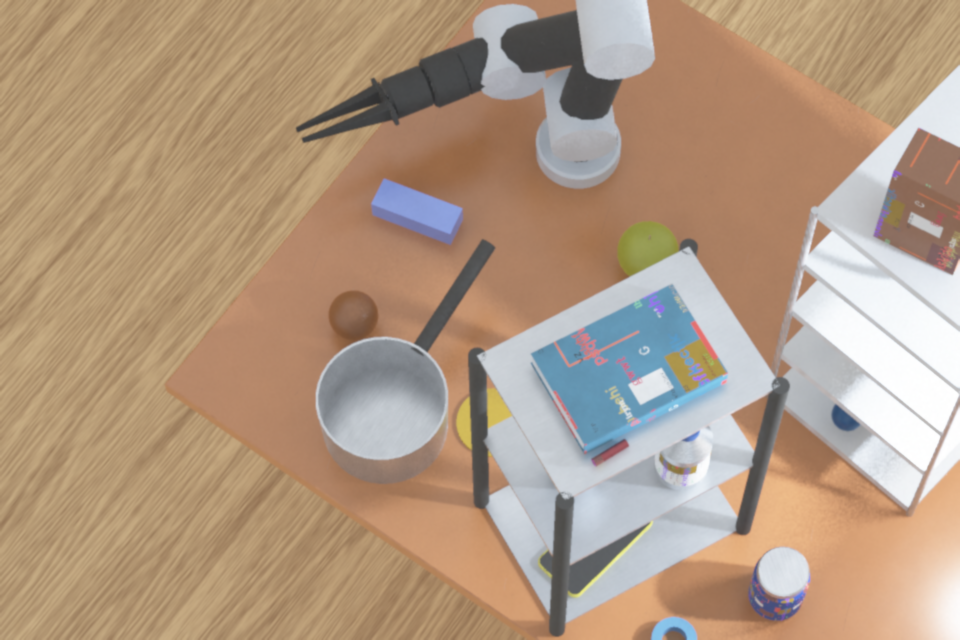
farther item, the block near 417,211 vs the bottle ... block
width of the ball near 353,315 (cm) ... 6
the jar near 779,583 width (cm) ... 7
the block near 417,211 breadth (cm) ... 5
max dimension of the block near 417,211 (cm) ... 12
